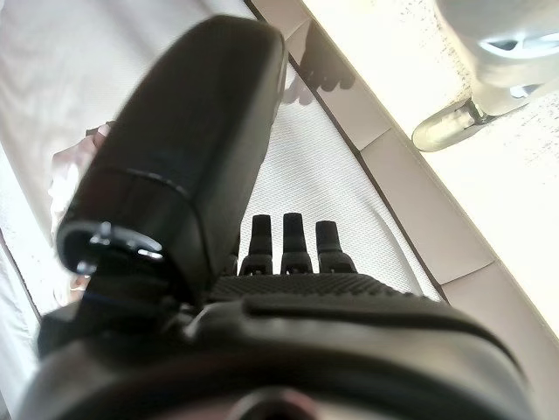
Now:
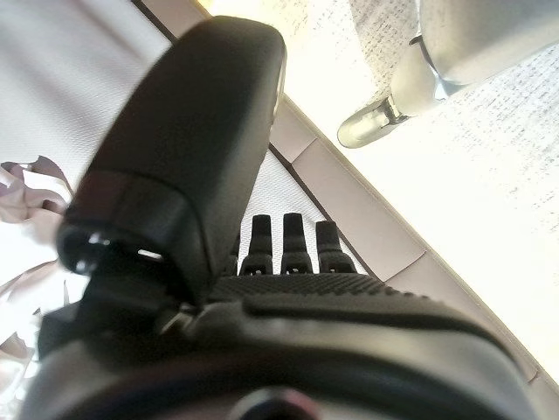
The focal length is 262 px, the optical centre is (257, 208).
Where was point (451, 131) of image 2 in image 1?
[543, 137]
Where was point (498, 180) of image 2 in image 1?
out of view
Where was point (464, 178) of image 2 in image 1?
[551, 191]
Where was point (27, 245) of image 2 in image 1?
hidden
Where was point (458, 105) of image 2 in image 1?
[555, 109]
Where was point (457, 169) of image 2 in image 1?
[544, 179]
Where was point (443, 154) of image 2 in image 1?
[530, 161]
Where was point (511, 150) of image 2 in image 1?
out of view
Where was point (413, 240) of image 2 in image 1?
[482, 247]
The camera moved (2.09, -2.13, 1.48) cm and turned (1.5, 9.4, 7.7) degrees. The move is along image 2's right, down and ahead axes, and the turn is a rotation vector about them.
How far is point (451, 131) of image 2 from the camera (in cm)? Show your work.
Same point in image 1: (543, 137)
Lens distortion: small
Corrected for the turn = (543, 137) rotated by (-1.5, -9.4, -7.7) degrees = (452, 124)
Disparity in y = 124 - 131 = -7 px, too small to triangulate
Depth: about 48.9 cm
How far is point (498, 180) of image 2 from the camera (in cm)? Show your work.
Same point in image 1: out of view, so can't triangulate
Depth: about 47.1 cm
